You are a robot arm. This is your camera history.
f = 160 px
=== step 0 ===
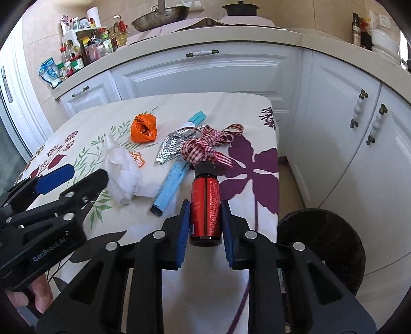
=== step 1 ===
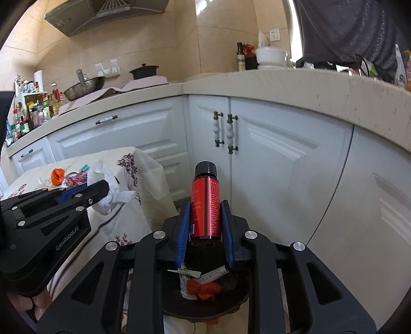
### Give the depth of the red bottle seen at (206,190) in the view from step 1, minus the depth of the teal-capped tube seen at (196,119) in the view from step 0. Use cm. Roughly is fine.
-12cm

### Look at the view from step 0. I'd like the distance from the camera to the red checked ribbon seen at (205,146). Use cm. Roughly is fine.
16cm

